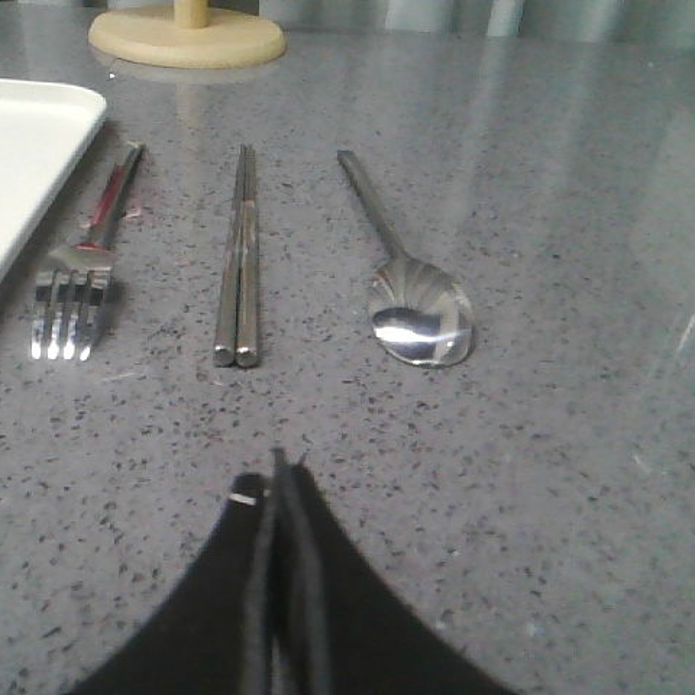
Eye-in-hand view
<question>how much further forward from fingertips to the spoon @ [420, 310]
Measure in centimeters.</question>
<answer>14.0 centimeters.</answer>
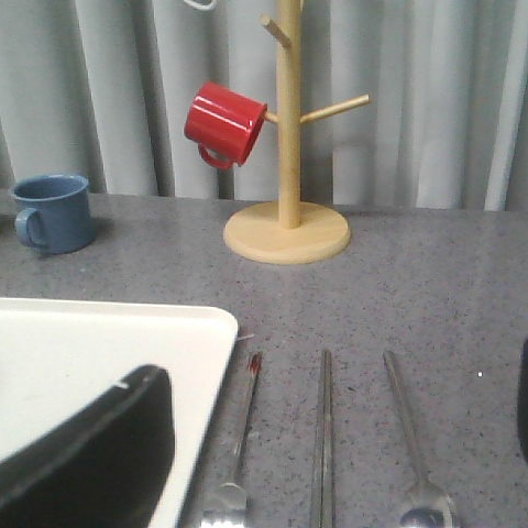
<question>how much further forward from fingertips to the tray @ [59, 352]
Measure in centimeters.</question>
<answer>28.5 centimeters.</answer>
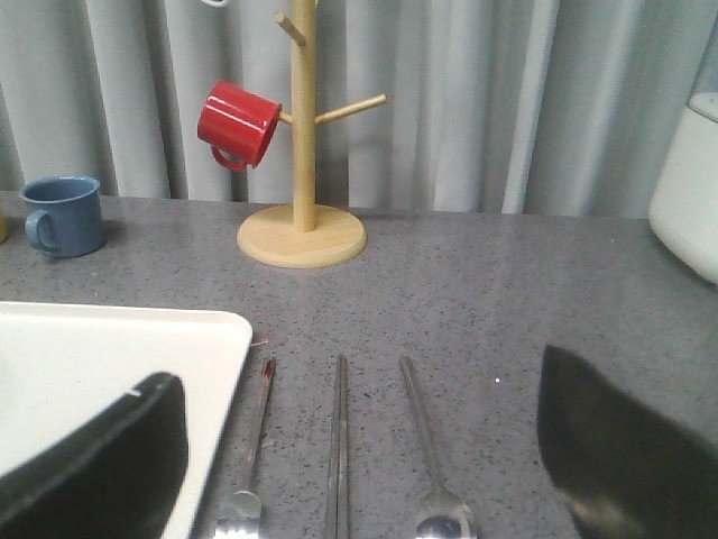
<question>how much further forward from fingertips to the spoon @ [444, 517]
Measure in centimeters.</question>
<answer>15.8 centimeters.</answer>
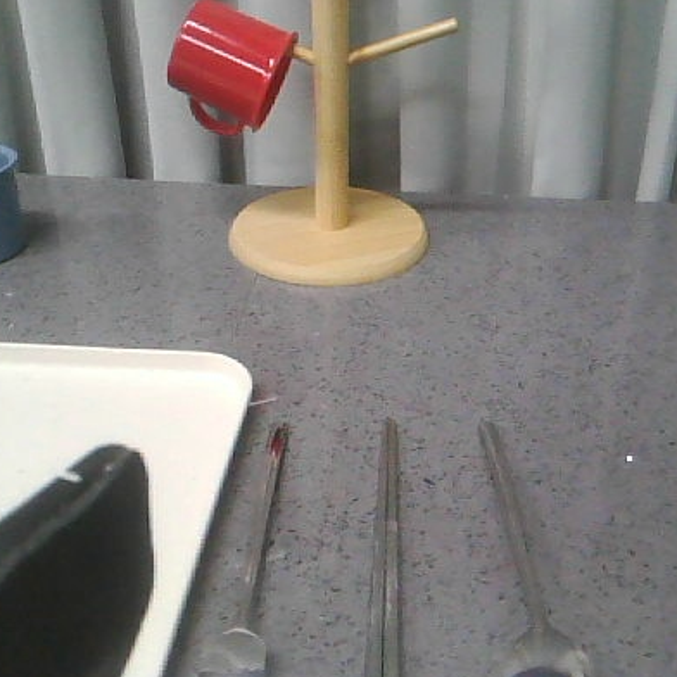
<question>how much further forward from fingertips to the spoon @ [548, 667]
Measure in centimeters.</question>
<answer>16.0 centimeters.</answer>
